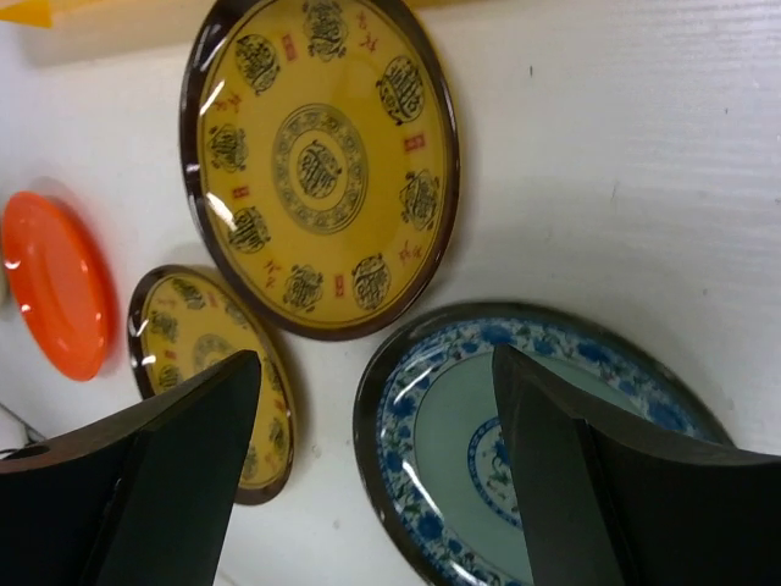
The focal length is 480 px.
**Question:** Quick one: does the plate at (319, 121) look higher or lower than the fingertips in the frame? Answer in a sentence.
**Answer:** In the frame, the plate at (319, 121) appears higher than the fingertips.

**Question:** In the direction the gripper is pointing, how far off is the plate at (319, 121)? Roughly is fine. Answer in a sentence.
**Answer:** For the fingertips to be even with the plate at (319, 121), the arm must advance 103 millimetres.

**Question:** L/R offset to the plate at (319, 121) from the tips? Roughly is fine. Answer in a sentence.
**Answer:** Lining my fingers up with the plate at (319, 121) takes a sideways move of 25 millimetres to the left.

